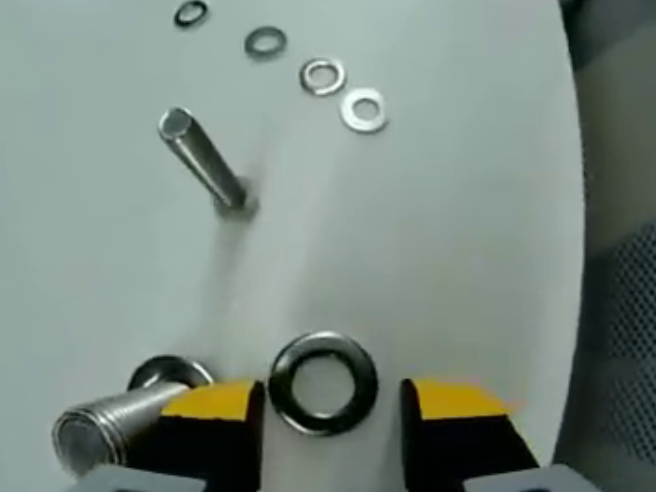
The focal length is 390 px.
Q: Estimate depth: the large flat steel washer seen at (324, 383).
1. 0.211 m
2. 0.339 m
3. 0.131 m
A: 3. 0.131 m
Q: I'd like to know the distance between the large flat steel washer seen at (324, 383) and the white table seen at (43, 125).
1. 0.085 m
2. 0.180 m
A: 2. 0.180 m
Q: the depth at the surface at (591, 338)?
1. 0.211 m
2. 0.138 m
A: 2. 0.138 m
